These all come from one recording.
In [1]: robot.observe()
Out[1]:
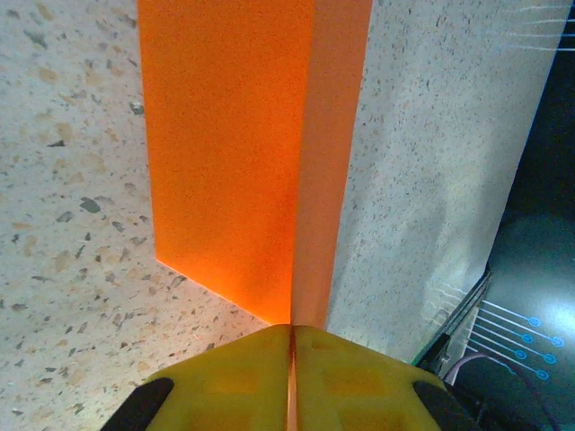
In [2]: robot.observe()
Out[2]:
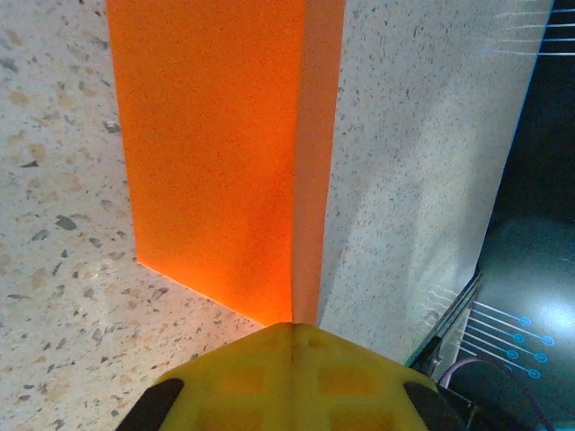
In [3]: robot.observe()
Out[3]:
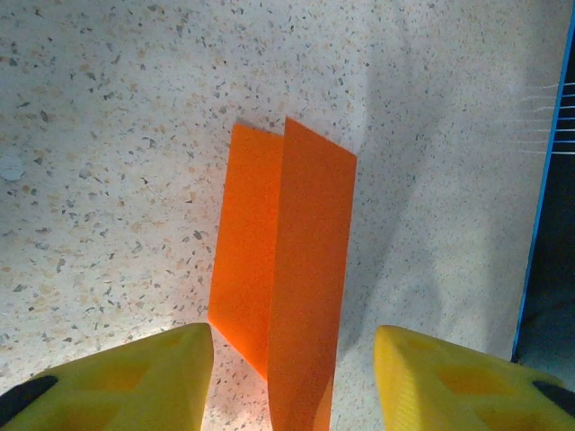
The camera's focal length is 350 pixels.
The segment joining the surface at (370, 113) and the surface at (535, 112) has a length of 37.6cm.
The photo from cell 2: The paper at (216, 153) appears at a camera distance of 8.2cm.
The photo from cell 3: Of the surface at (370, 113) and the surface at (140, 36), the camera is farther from the surface at (370, 113).
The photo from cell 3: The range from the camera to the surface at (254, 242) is 16.1cm.
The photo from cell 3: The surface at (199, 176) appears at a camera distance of 15.6cm.
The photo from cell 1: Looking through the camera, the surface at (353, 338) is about 24.0cm away.
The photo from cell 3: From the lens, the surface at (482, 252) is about 40.9cm away.
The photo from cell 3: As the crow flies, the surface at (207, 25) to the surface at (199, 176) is 6.4cm.
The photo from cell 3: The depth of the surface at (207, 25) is 14.8cm.
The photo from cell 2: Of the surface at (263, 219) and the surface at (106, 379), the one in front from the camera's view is the surface at (263, 219).
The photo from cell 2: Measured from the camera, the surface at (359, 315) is 25.1cm away.
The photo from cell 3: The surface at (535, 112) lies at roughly 46.9cm from the camera.
